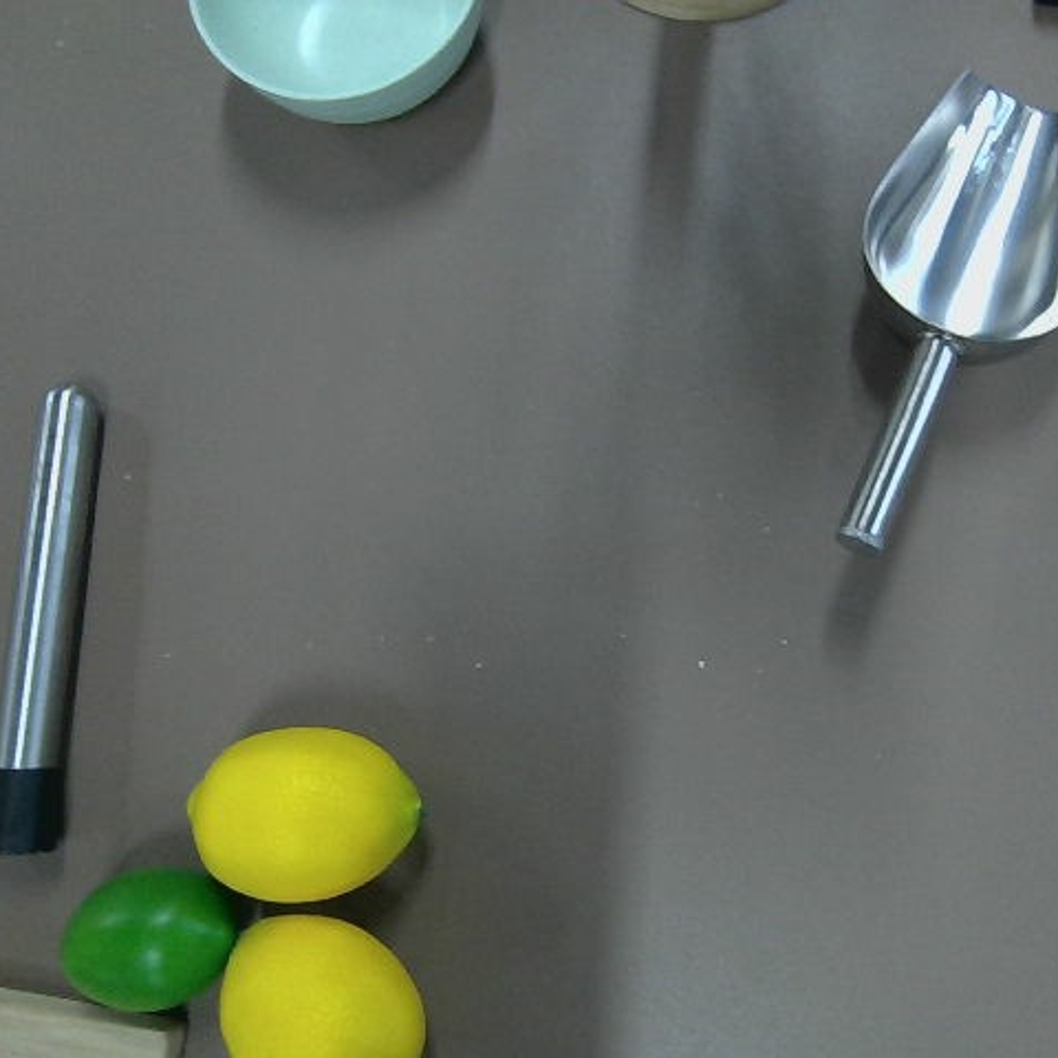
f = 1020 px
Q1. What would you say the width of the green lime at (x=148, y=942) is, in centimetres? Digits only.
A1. 6.5

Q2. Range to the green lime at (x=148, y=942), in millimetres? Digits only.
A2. 391

